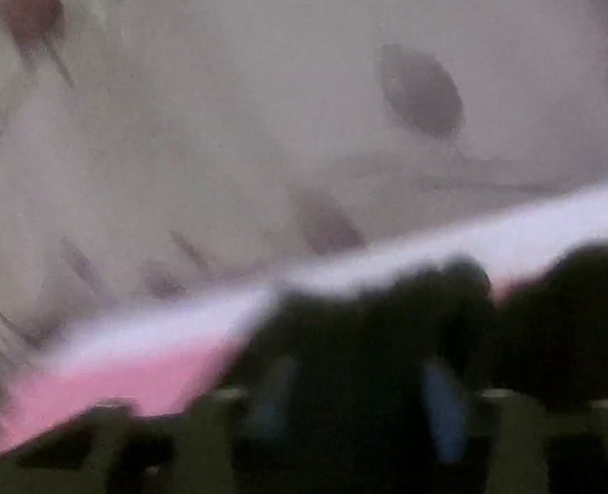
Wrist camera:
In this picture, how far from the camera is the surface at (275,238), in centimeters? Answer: 47.7 centimeters.
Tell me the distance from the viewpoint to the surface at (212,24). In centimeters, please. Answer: 37.0 centimeters.
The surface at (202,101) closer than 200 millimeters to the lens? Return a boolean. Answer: False
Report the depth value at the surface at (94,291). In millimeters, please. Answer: 671 millimeters.
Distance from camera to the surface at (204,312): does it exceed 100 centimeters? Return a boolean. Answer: False
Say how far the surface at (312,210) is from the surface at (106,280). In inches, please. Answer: 13.3 inches.
